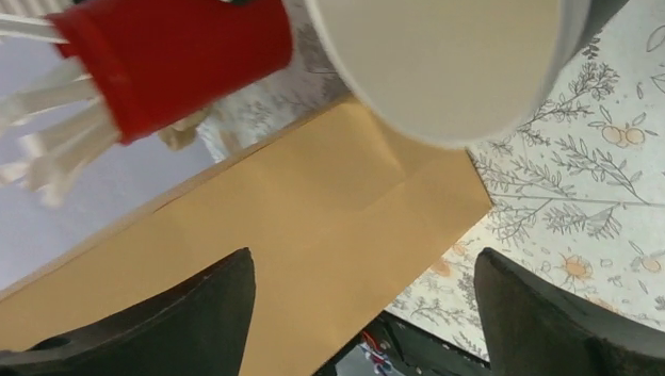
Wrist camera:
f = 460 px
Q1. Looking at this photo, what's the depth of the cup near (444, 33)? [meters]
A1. 0.16 meters

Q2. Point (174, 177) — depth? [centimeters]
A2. 82 centimeters

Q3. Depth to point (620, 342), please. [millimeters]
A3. 67 millimeters

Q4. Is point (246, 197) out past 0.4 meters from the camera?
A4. no

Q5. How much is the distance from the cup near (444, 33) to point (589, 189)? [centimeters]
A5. 14 centimeters

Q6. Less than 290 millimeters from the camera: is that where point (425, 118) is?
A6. yes

